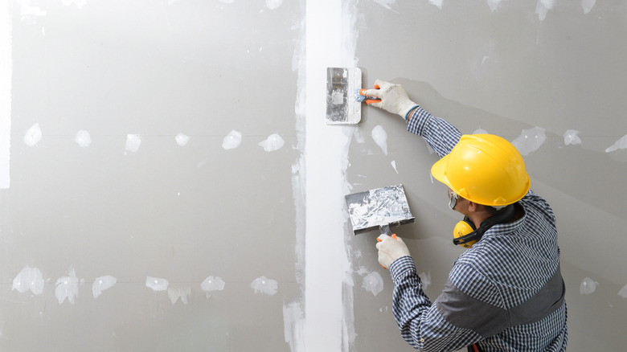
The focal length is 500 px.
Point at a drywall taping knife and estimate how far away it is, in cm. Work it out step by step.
Location: (379, 210)
Opposite edges: (348, 213), (408, 206)
Size in pixels = sqrt((408 - 348)**2 + (213 - 206)**2) = 60 px
Physical size ~ 20.3 cm
Distance = focal length * physical size / size in pixels = 500 * 20.3 / 60 = 169.2 cm
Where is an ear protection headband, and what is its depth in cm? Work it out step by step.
Location: (476, 234)
Opposite edges: (452, 240), (515, 209)
Size in pixels = sqrt((515 - 452)**2 + (240 - 209)**2) = 70 px
Physical size ~ 20.0 cm
Distance = focal length * physical size / size in pixels = 500 * 20.0 / 70 = 142.9 cm
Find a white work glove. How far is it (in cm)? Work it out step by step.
Location: (390, 98)
Opposite edges: (364, 89), (413, 108)
Size in pixels = sqrt((413 - 364)**2 + (108 - 89)**2) = 53 px
Physical size ~ 17.5 cm
Distance = focal length * physical size / size in pixels = 500 * 17.5 / 53 = 165.1 cm
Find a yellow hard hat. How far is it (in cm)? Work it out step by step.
Location: (484, 170)
Opposite edges: (437, 161), (529, 181)
Size in pixels = sqrt((529 - 437)**2 + (181 - 161)**2) = 94 px
Physical size ~ 25.8 cm
Distance = focal length * physical size / size in pixels = 500 * 25.8 / 94 = 137.2 cm
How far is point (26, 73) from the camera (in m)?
1.693
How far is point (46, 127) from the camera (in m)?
1.697
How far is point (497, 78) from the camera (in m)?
1.715
